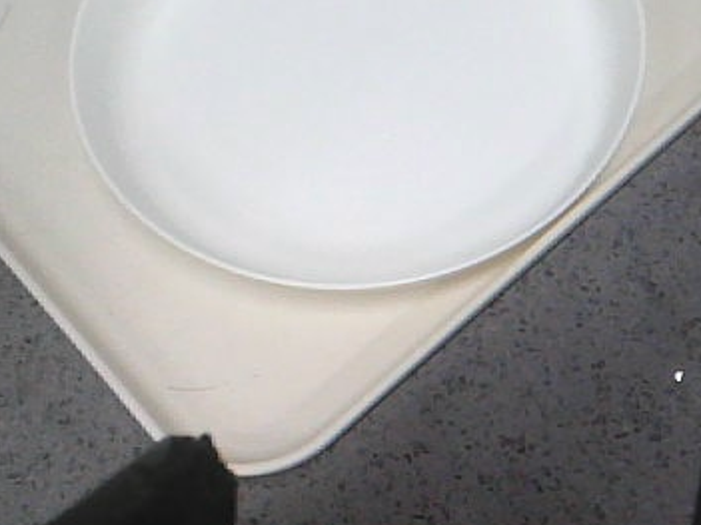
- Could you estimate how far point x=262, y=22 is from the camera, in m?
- ~0.352 m
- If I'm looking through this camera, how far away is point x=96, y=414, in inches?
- ~11.7 in
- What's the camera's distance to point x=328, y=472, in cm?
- ~27.9 cm
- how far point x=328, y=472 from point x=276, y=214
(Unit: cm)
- ~8.5 cm
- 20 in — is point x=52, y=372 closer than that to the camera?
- yep
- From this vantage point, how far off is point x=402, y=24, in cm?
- ~34.4 cm
